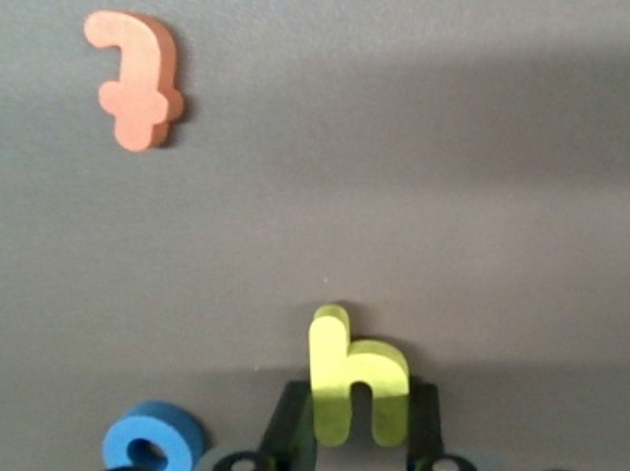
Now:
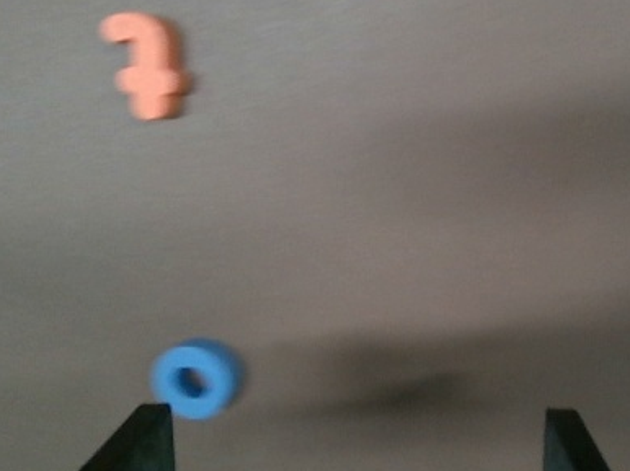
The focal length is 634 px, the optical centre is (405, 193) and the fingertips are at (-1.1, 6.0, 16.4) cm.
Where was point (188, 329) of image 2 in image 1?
[147, 392]
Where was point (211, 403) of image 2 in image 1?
out of view
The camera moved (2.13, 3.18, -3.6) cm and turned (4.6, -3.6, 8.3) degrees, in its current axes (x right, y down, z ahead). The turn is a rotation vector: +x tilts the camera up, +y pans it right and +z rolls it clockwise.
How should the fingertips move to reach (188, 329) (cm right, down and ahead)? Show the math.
In image 1: (147, 392)
Lens distortion: small
Without the rotation = (147, 392) rotated by (-4.6, 3.6, -8.3) degrees = (220, 477)
Parallax in y = 477 - 329 = 148 px
Pixels from centre = 477 - 193 = 284 px
Depth = (focal length * move down - pixels from centre * move ahead) / parallax = (634 * 3.18 - 284 * (-3.6)) / 148 = (2016.12 - (-1022.4)) / 148 = 3038.52 / 148 = 20.5 cm
Right of the camera = (x - centre x) * depth / focal length = (188 - 405) * 20.5 / 634 = -7.0 cm
Down from the camera = (y - centre y) * depth / focal length = (329 - 193) * 20.5 / 634 = 4.4 cm
Offset = (right, down, depth) - fingertips = (-7.0, 4.4, 20.5) - (-1.1, 6.0, 16.4) = (-5.9, -1.6, 4.1) cm
Between the fingers? no
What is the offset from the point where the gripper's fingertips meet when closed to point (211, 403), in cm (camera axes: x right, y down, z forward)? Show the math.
In image 1: out of view, so can't triangulate
Depth by eye ~ 19.9 cm
Right of the camera = (x - centre x) * depth / focal length = (211 - 405) * 19.9 / 634 = -6.1 cm
Down from the camera = (y - centre y) * depth / focal length = (403 - 193) * 19.9 / 634 = 6.6 cm
Offset = (right, down, depth) - fingertips = (-6.1, 6.6, 19.9) - (-1.1, 6.0, 16.4) = (-5.0, 0.6, 3.5) cm
Between the fingers? no
